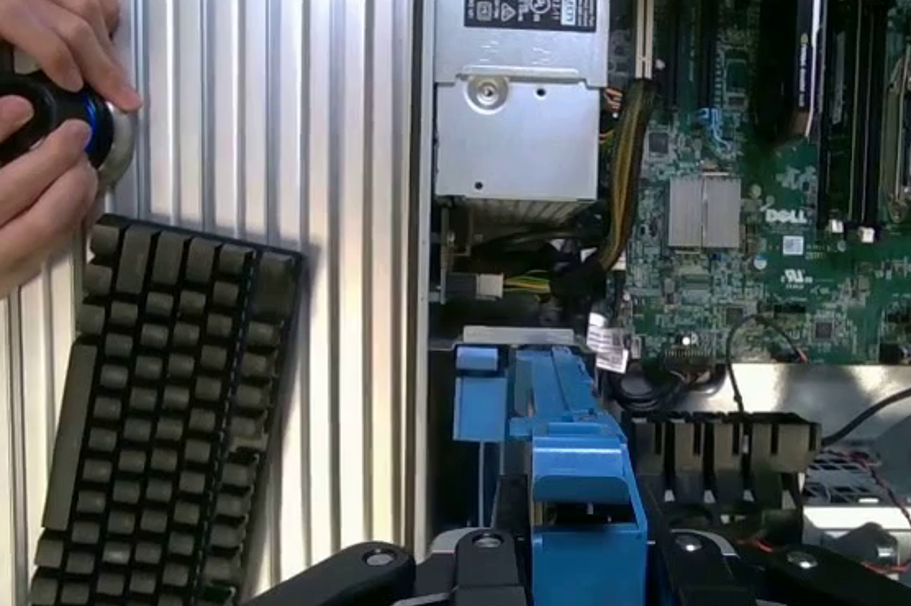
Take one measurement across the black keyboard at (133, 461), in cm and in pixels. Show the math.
Actual span ~ 12.1 cm
Edges: (55, 447), (256, 483)
Apparent span = sqrt((256 - 55)**2 + (483 - 447)**2) = 204 px
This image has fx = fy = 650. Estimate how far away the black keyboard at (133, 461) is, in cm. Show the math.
Distance from the camera = focal length * actual span / apparent span = 650 * 12.1 / 204 = 38.6 cm
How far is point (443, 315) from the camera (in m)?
0.31
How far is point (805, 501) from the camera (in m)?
0.34
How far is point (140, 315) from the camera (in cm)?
38.4
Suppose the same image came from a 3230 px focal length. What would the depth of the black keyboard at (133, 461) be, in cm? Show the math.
Distance from the camera = focal length * actual span / apparent span = 3230 * 12.1 / 204 = 191.6 cm
